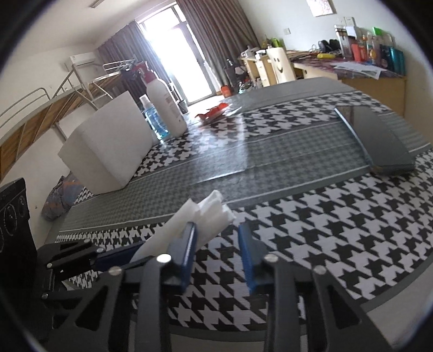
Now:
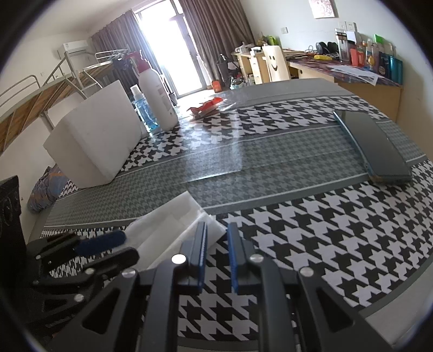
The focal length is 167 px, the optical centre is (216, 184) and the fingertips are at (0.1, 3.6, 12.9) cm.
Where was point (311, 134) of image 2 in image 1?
[313, 132]
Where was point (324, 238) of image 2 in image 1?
[325, 230]
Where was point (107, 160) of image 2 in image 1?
[120, 166]
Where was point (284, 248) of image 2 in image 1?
[285, 240]
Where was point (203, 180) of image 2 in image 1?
[210, 181]
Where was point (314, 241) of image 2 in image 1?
[314, 233]
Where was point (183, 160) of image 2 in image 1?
[192, 164]
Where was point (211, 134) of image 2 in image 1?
[218, 138]
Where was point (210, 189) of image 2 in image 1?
[217, 189]
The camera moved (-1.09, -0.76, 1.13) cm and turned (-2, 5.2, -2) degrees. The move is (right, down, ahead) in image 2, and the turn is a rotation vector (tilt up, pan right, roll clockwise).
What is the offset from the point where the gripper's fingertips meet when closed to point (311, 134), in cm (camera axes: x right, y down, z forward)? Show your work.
Match in image 1: (313, 132)
Lens distortion: too large to triangulate
Depth by eye ≈ 19.9 cm
Right of the camera ≈ 13.4 cm
Down from the camera ≈ -7.0 cm
From the fingertips = (right, down, depth) − fingertips = (13.4, -7.0, 19.9) − (0.1, 3.6, 12.9) = (13.3, -10.6, 7.0) cm
Between the fingers? no
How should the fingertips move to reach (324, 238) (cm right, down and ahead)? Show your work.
Match in image 1: (325, 230)
Lens distortion: too large to triangulate
Depth by eye ≈ 11.0 cm
Right of the camera ≈ 8.9 cm
Down from the camera ≈ 4.4 cm
From the fingertips = (right, down, depth) − fingertips = (8.9, 4.4, 11.0) − (0.1, 3.6, 12.9) = (8.8, 0.8, -1.9) cm
Between the fingers? no
